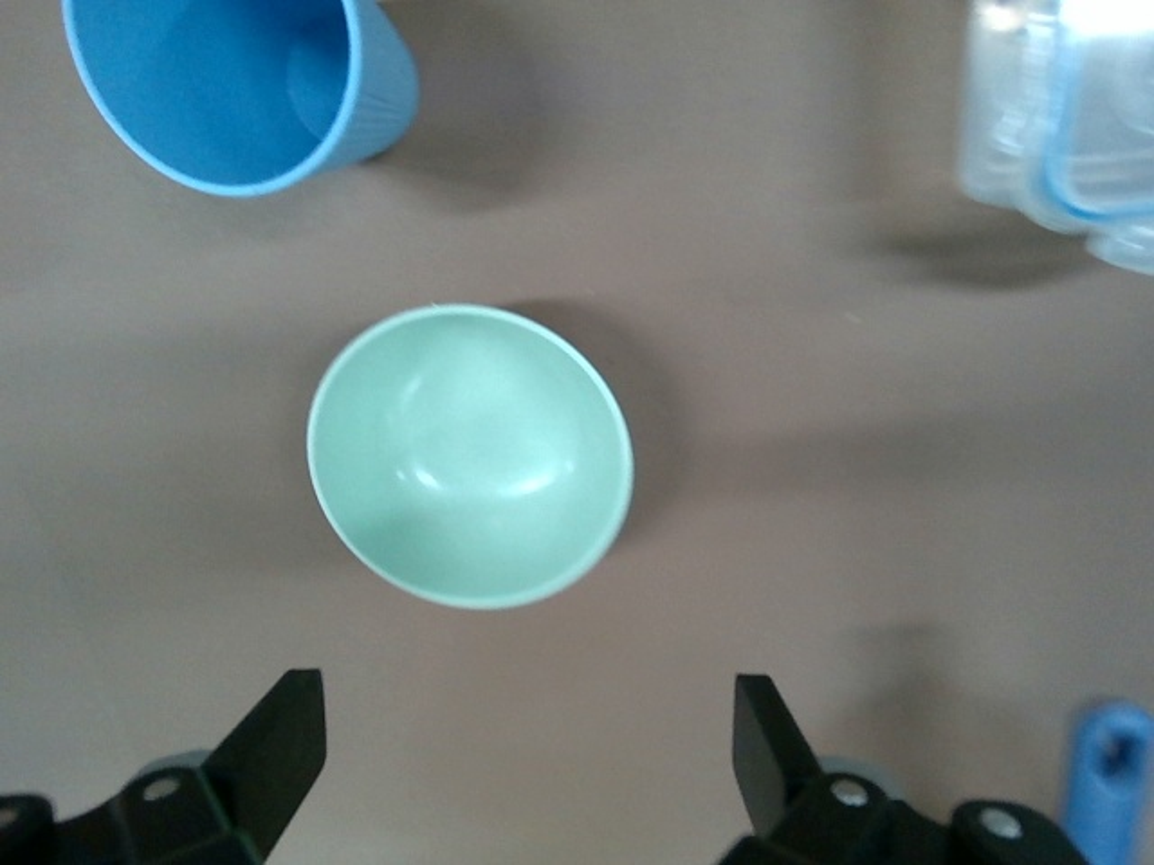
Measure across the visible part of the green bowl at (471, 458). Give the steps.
Physical size ≈ 13.5 cm
Edges: (309, 456), (631, 456)
Size in the image = 631 - 309 = 322 px
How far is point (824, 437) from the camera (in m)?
0.331
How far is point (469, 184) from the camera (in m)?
0.300
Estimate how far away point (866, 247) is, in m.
0.300
